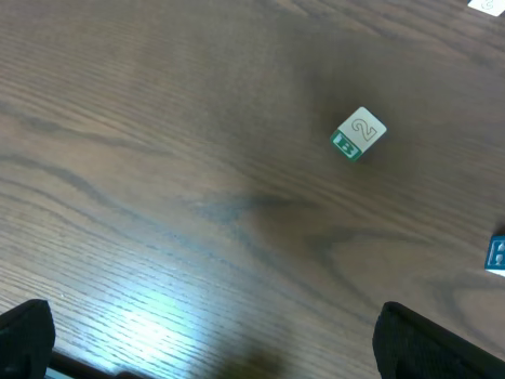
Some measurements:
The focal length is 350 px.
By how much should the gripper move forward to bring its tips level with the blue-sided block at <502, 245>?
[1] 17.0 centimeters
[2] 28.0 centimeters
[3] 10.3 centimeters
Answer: [1] 17.0 centimeters
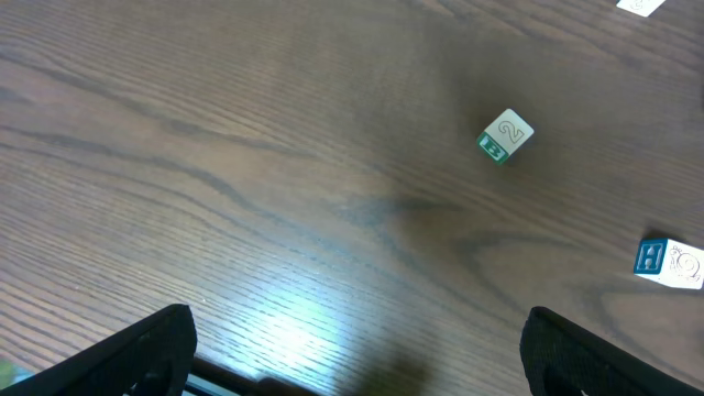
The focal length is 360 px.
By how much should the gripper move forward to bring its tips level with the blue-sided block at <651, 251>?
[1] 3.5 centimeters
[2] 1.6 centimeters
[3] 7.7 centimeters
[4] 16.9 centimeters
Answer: [4] 16.9 centimeters
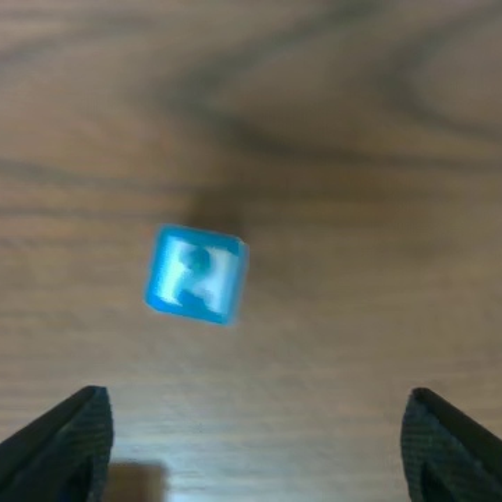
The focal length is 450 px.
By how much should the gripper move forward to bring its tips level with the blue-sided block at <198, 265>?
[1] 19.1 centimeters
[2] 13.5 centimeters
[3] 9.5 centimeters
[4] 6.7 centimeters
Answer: [4] 6.7 centimeters
